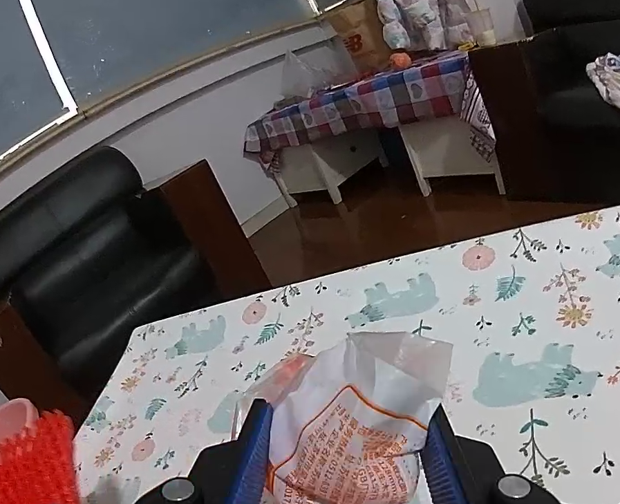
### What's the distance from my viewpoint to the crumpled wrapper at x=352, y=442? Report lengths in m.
0.10

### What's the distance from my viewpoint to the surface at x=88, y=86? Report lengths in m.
1.64

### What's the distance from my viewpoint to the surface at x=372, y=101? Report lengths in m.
1.58

